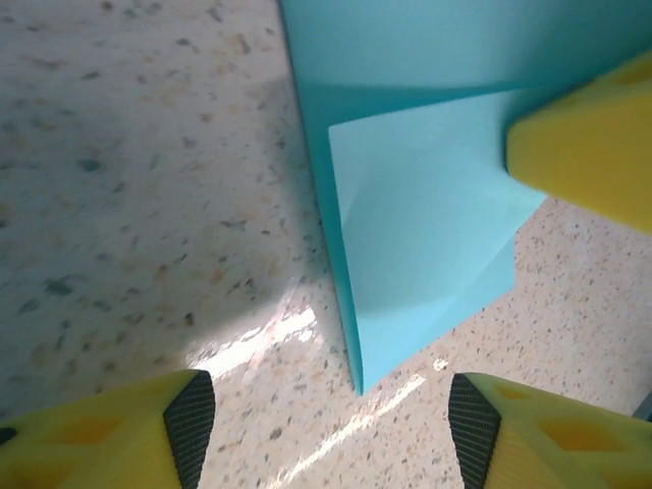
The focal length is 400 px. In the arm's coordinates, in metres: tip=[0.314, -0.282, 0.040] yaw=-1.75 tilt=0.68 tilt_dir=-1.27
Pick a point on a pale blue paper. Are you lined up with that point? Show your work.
Pale blue paper: at (368, 56)
Going straight down, the gripper lands at: (276, 348)
Gap right in the image ≈ 0.025 m
Gap up in the image ≈ 0.081 m
Image right, in the arm's axes = (cos(yaw), sin(yaw)) = (cos(-1.75), sin(-1.75)) = (-0.178, -0.984)
Image up, in the arm's axes = (-sin(yaw), cos(yaw)) = (0.984, -0.178)
Move = gap right × image right + gap up × image up = 0.025 × (-0.178, -0.984) + 0.081 × (0.984, -0.178) = (0.075, -0.039) m
Goal = tip + move = (0.314, -0.282) + (0.075, -0.039) = (0.389, -0.321) m
Length of the move = √(0.075² + (-0.039)²) = 0.085 m
Lined up (within 0.02 m)? 0.085 ≥ 0.02, so no
